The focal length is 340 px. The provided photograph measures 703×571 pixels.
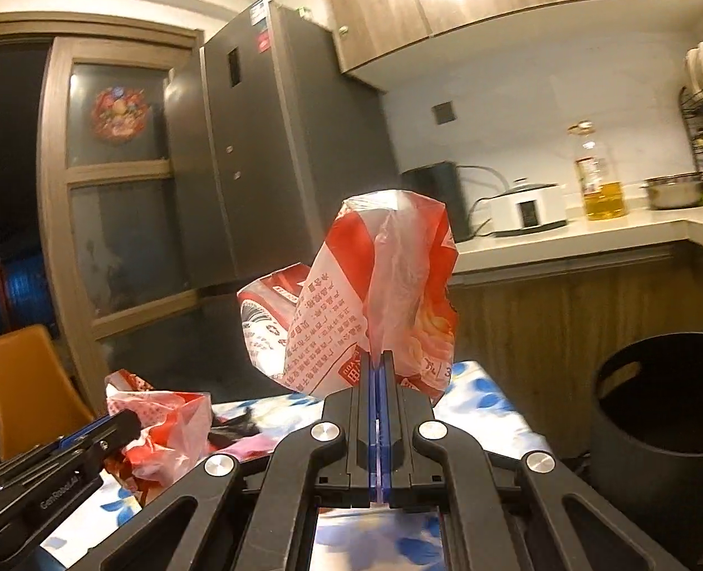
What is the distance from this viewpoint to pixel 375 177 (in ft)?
4.223

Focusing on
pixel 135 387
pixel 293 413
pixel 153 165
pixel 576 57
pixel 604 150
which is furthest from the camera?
pixel 153 165

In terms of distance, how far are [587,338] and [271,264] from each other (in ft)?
3.088

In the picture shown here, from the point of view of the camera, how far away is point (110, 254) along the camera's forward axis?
112.8 centimetres

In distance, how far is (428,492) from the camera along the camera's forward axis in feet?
0.223

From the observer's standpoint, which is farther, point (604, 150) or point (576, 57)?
point (576, 57)

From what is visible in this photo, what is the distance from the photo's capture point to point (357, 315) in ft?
0.412

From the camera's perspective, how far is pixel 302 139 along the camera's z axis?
95.2cm

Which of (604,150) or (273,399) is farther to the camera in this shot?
(604,150)

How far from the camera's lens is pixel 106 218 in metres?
1.112

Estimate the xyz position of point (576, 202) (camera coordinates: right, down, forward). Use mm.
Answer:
(864, -321, 1095)

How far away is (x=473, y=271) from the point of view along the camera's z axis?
2.842ft

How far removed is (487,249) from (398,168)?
78.6 cm

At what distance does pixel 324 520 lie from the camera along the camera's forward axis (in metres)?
0.276

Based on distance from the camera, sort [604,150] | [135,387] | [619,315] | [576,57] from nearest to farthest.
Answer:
[135,387] → [619,315] → [604,150] → [576,57]

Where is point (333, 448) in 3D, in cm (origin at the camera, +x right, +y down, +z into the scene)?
(-0.5, 4.0, 7.8)

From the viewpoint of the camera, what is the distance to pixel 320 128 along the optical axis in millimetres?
1026

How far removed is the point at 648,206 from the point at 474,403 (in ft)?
3.617

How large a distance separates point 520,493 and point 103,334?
1.396 metres

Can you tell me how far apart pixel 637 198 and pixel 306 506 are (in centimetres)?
145.9

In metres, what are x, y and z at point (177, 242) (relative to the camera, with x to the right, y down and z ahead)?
(-0.789, -0.190, 1.408)

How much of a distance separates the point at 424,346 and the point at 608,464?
23.2 cm

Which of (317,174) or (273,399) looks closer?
(273,399)
